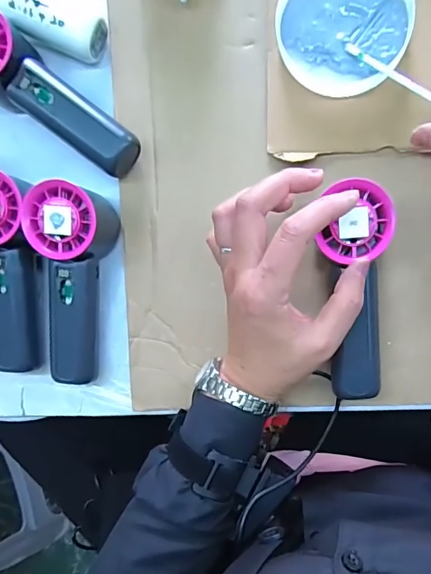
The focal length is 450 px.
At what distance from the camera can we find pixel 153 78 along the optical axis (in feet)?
1.34

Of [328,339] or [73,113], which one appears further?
[73,113]

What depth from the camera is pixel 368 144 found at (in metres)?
0.36

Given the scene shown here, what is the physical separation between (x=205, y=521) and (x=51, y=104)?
33.8 cm

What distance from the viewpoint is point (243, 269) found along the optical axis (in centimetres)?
29.4

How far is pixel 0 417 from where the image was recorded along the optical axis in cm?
42.0

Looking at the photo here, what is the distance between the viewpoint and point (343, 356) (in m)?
0.32

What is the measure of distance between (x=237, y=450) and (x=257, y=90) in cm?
28.6

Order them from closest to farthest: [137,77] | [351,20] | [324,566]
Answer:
[324,566]
[351,20]
[137,77]

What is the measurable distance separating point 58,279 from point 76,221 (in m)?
0.05

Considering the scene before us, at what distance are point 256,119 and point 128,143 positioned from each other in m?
0.10

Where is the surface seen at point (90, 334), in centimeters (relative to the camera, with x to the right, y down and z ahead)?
(-10.0, 4.2, 38.0)

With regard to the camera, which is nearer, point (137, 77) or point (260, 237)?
point (260, 237)

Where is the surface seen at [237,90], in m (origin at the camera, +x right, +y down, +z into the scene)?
(0.021, -0.156, 0.390)

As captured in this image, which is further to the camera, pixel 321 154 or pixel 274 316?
pixel 321 154

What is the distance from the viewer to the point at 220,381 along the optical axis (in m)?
0.33

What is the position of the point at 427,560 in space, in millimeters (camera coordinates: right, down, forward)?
(105, 136, 194)

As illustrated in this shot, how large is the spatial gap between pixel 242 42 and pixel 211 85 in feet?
0.13

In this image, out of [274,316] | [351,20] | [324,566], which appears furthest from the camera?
[351,20]

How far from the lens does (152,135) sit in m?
0.40

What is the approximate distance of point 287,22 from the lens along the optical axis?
375 millimetres

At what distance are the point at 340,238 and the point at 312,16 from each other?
0.18m

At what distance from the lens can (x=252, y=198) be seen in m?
0.29
